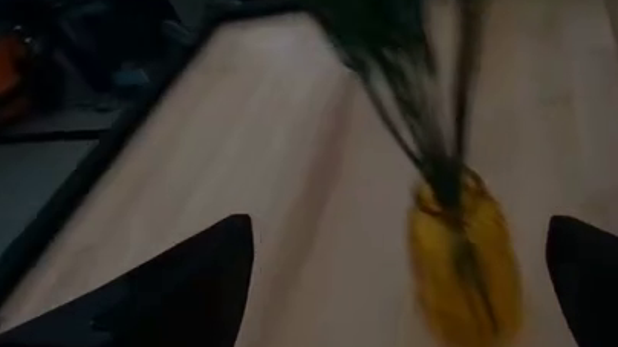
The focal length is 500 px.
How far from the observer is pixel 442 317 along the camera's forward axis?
29.5 centimetres

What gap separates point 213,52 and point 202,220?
0.32 metres

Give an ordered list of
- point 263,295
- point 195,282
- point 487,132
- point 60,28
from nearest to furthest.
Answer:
point 195,282, point 263,295, point 487,132, point 60,28

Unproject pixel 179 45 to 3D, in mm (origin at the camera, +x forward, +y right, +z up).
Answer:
(717, -181, 183)

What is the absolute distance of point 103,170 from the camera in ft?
1.90

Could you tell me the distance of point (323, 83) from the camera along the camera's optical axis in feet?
1.86

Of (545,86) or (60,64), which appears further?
(60,64)

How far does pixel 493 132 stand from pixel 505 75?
84mm

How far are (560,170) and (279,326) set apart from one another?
24.5cm

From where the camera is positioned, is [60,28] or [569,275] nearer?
[569,275]

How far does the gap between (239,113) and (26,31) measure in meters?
2.52

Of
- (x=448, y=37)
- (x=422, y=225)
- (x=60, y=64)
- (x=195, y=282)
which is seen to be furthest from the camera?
(x=60, y=64)

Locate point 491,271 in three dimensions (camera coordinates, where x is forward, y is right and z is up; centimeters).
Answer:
(26.9, 10.2, -5.5)

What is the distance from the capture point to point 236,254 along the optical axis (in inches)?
3.75

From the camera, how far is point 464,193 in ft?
0.82

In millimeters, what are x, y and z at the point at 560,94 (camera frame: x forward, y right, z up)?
(428, 230, 73)

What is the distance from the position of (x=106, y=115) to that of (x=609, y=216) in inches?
101.93

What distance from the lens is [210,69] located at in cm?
67.7

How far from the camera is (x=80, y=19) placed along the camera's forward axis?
7.633ft

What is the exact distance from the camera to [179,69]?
0.70 m

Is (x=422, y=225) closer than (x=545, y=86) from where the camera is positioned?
Yes

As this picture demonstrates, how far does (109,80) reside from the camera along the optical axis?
2.59m

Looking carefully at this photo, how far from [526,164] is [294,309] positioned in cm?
21.6
